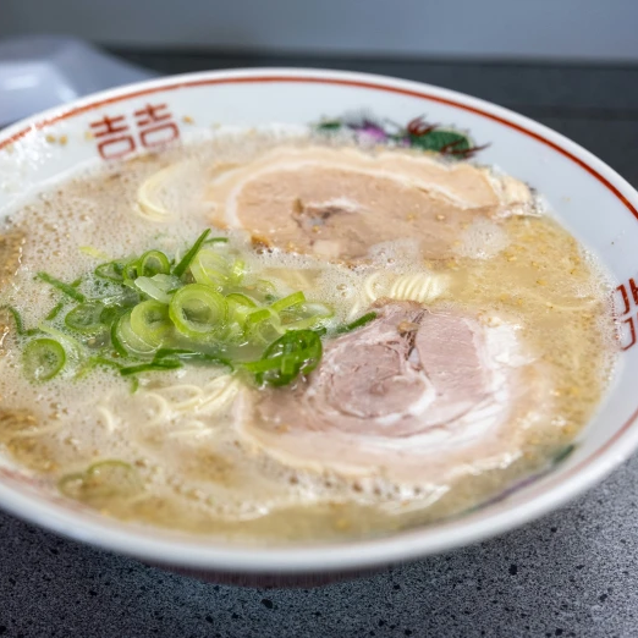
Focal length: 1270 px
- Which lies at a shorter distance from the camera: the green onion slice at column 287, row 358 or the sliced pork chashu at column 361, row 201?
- Closer: the green onion slice
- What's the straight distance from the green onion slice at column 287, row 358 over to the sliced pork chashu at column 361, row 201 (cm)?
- Best guess: 8.0 cm.
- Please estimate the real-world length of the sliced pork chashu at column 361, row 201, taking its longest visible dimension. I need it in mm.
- That's around 90 mm.
